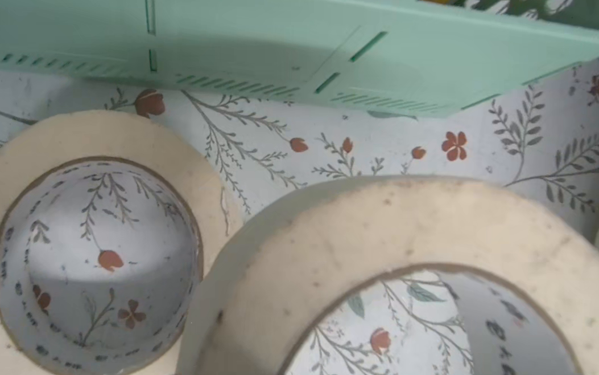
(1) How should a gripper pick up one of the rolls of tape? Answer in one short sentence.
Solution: Grip the roll across its wall, with one finger inside the hole and one outside.
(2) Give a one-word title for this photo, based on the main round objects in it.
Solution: Tape
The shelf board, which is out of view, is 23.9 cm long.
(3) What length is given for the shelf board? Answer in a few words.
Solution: 23.9 cm
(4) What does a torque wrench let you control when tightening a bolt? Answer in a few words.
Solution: How much torque is applied
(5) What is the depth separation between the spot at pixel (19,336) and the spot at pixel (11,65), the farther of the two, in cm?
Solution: Approx. 2.6 centimetres
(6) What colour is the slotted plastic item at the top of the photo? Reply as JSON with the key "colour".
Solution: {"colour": "mint green"}
